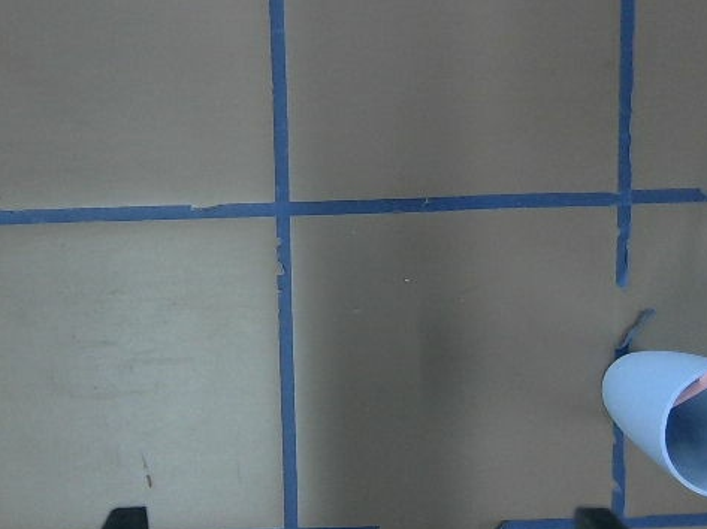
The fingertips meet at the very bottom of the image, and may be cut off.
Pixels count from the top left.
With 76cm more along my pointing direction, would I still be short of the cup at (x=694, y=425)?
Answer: No.
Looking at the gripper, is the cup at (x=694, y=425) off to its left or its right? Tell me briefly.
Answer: It's right for the cup at (x=694, y=425).
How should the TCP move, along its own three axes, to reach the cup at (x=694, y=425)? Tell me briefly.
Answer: Move 25.1cm to the right, 7.8cm down and 30.3cm forward.
